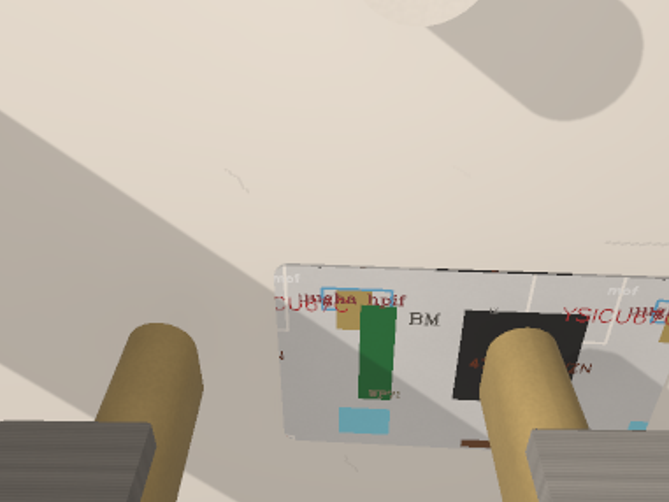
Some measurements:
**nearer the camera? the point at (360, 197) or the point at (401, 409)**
point at (360, 197)

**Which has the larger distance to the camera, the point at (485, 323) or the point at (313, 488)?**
point at (313, 488)

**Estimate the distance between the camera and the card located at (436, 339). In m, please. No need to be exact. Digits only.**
0.14

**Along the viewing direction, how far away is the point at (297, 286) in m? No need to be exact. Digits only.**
0.13

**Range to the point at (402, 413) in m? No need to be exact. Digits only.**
0.15

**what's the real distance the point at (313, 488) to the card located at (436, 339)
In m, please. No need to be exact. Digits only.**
0.06

